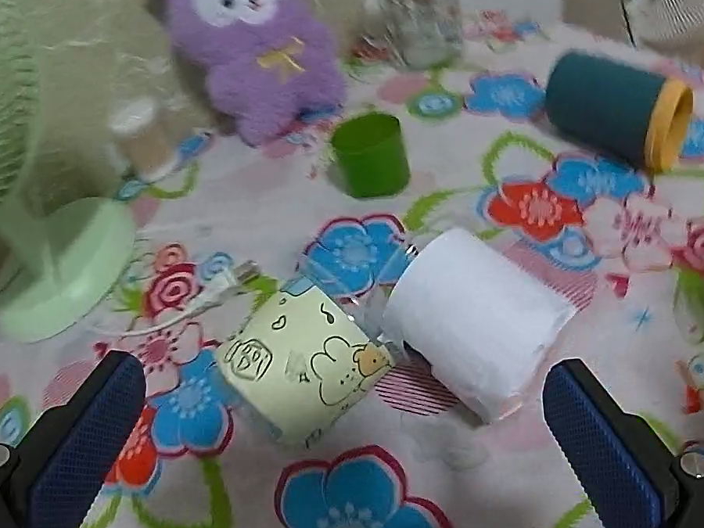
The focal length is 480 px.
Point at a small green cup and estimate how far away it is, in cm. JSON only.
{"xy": [370, 153], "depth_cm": 32.4}
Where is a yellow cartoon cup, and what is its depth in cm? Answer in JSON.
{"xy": [306, 364], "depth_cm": 19.5}
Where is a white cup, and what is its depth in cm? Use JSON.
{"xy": [474, 329], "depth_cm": 18.1}
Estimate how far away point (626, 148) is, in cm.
29.0
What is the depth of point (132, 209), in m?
0.442
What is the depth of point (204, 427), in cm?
24.6
